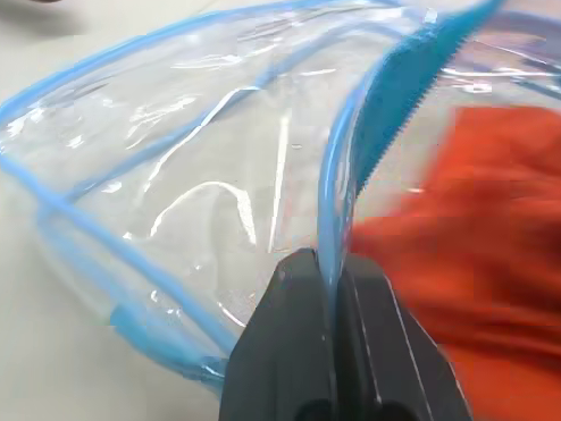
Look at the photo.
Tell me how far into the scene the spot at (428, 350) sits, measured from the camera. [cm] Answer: It's roughly 6.4 cm from the lens.
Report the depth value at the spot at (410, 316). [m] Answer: 0.069 m, roughly.
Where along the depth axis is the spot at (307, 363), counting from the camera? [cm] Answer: It's roughly 6.0 cm from the lens.
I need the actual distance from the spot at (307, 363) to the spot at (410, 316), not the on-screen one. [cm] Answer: Approximately 2.0 cm.
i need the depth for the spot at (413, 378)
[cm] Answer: About 6.0 cm from the camera.
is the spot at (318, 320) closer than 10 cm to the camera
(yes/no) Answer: Yes
